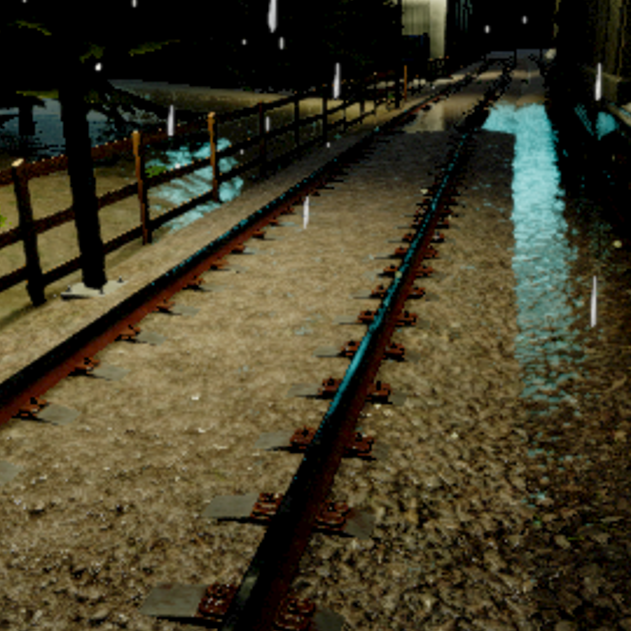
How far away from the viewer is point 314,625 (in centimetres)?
283

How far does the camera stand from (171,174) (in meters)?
10.3

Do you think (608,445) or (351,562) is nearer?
(351,562)

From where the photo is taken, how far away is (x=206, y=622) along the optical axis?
284 cm

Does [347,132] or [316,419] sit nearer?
[316,419]

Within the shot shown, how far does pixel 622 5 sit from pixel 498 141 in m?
10.4

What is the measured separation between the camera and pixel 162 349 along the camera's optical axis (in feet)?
18.6

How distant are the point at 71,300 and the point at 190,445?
3525mm

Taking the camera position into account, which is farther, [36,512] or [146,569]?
[36,512]

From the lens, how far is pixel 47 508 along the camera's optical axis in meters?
3.63

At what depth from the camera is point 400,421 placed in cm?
448

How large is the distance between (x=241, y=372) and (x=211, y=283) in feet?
7.04

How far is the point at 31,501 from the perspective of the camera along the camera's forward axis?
3.68m

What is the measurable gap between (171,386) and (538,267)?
4.31 metres

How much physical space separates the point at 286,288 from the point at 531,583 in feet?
13.9

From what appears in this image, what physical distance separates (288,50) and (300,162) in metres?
20.8

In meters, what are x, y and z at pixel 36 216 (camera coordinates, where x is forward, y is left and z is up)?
(9.83, 3.84, 1.36)

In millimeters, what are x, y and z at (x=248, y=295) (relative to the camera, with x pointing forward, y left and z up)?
(6915, 651, 184)

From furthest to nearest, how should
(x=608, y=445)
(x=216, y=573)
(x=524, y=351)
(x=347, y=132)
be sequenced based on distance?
(x=347, y=132) > (x=524, y=351) > (x=608, y=445) > (x=216, y=573)

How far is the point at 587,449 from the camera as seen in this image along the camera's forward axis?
4.29 metres

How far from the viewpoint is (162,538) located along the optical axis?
340 centimetres

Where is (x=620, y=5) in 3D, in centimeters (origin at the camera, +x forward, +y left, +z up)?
(714, -267, 277)

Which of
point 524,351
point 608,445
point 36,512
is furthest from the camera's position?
point 524,351
